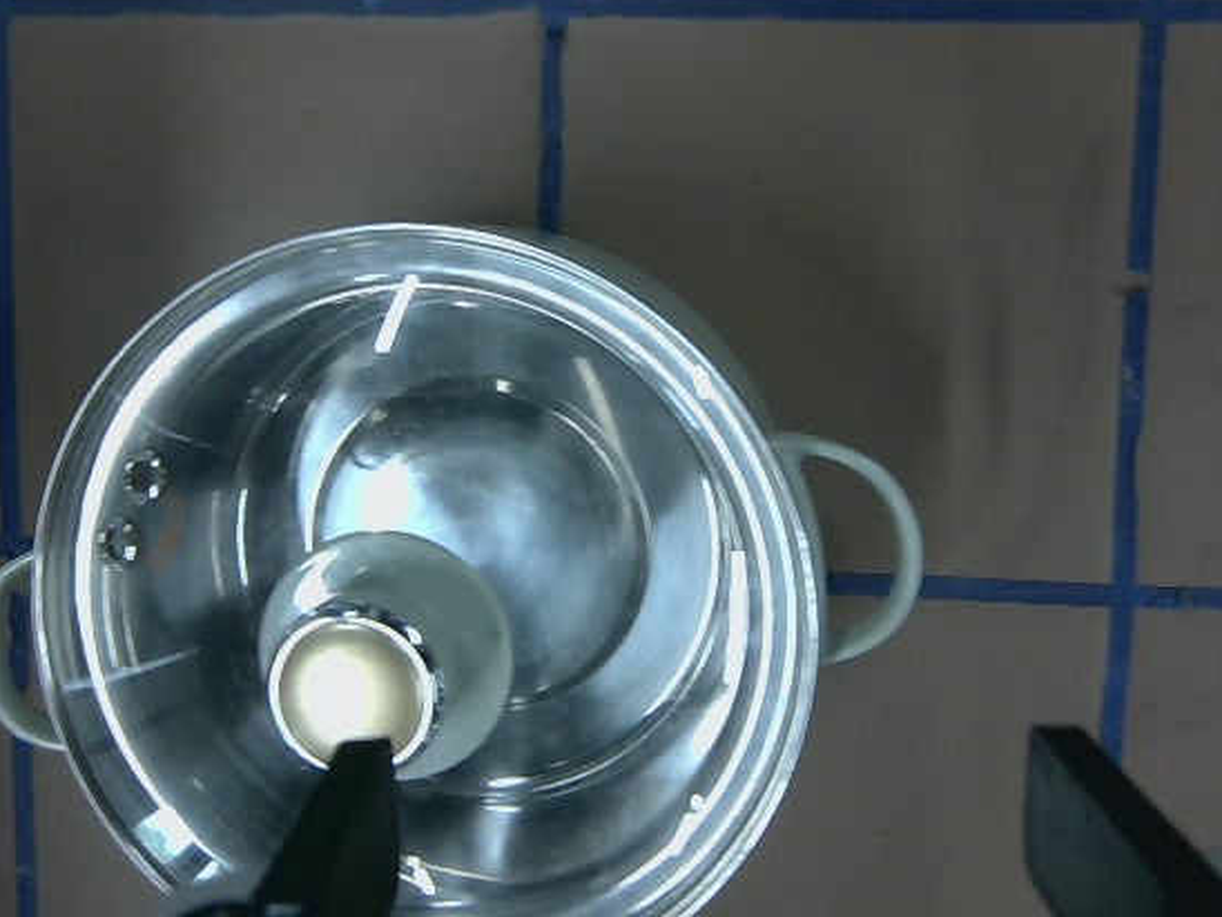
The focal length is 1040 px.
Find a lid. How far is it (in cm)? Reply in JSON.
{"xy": [467, 393], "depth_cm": 40.3}
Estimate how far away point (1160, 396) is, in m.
0.426
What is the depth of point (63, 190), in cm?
45.4
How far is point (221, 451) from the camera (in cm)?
37.1
